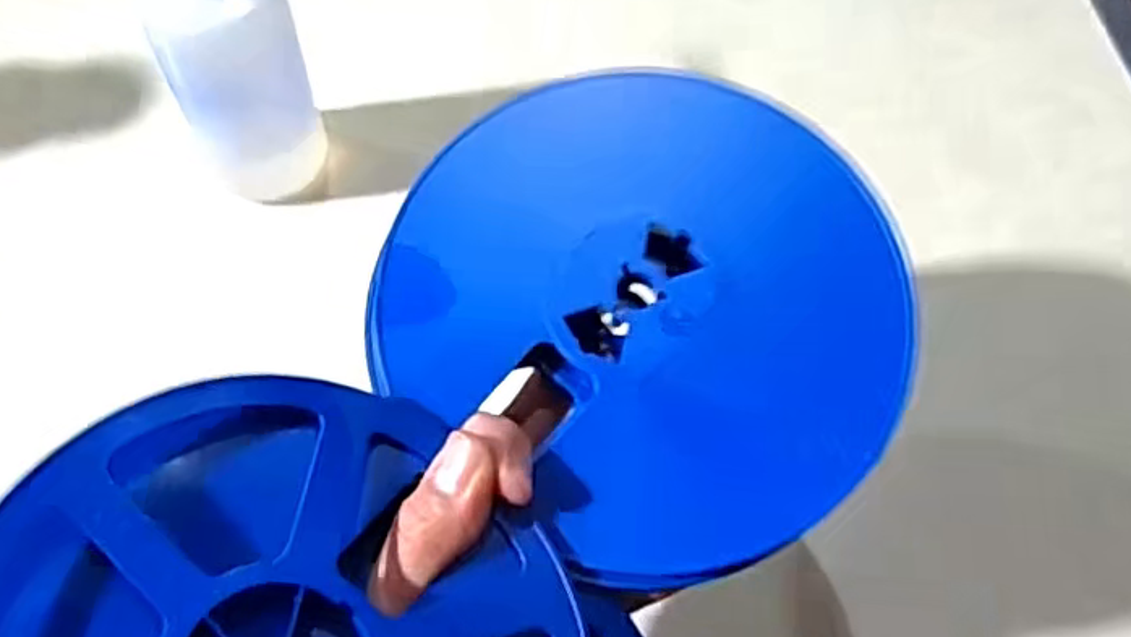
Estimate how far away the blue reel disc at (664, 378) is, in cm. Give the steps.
Edge pixels: (458, 133), (852, 493)
Actual size ≈ 17.9 cm
Size in pixels = √((852 - 458)² + (493 - 133)²) = 534 px
Focal length ≈ 930 px
Depth = focal length · actual size / size in pixels = 930 · 17.9 / 534 = 31.2 cm
